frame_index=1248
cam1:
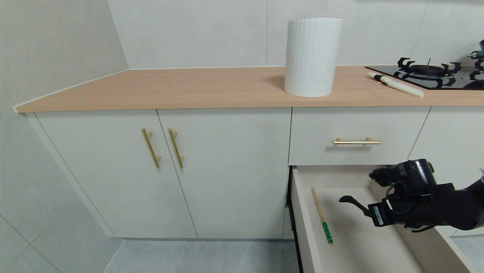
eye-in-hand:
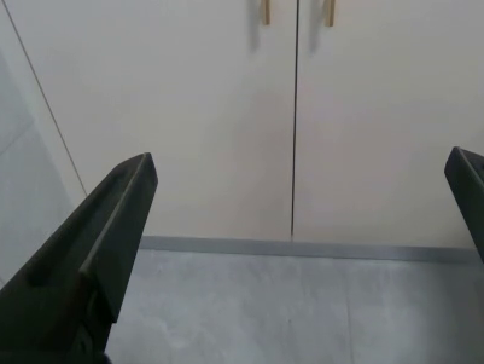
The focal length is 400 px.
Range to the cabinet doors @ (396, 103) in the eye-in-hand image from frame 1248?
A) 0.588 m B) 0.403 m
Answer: A) 0.588 m
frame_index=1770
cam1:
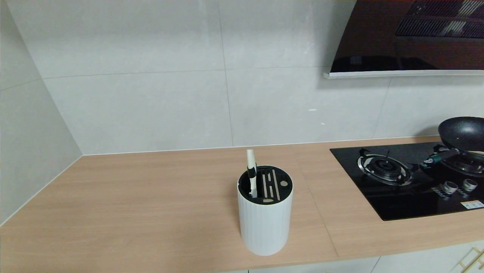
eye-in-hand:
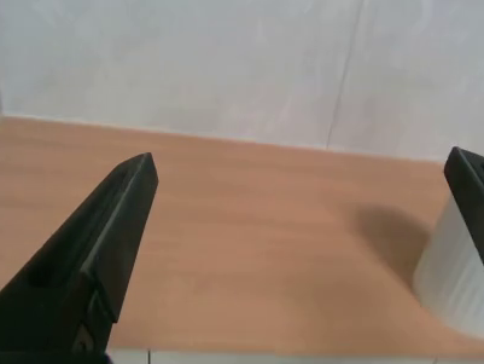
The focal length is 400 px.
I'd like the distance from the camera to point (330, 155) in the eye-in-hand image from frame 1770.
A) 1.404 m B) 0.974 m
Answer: B) 0.974 m
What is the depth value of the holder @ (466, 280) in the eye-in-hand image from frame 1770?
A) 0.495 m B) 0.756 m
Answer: A) 0.495 m
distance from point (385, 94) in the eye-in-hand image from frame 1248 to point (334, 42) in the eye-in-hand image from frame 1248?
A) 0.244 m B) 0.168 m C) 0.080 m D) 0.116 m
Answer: D) 0.116 m
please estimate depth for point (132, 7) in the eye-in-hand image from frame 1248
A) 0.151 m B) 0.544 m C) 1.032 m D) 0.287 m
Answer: B) 0.544 m
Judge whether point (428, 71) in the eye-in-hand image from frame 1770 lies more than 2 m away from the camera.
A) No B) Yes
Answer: A) No
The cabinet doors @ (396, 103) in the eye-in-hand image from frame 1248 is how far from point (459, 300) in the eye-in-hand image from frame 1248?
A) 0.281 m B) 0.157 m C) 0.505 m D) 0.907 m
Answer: C) 0.505 m
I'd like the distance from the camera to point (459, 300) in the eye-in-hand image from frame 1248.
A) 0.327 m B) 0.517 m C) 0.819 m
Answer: C) 0.819 m
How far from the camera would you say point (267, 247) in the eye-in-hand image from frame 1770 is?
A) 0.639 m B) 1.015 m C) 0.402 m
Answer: A) 0.639 m
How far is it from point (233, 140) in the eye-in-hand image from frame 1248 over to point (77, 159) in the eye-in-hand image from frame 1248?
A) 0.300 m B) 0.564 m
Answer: A) 0.300 m
